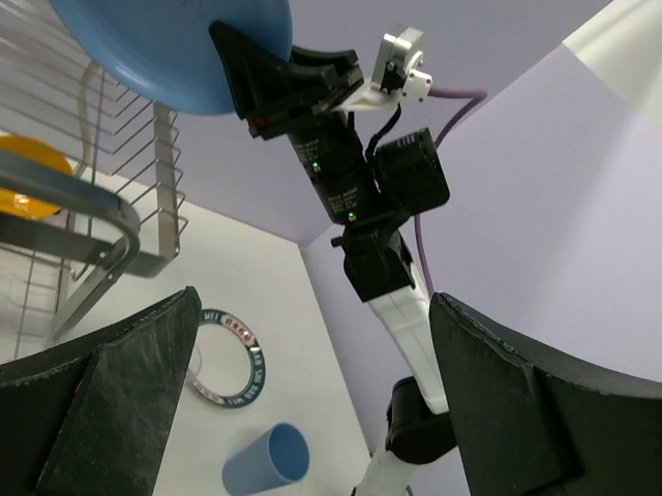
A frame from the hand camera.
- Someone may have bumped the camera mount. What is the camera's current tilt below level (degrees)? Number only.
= 24
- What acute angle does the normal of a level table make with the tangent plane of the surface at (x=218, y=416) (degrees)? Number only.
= 90
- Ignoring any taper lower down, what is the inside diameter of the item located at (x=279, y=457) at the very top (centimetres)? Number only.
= 8
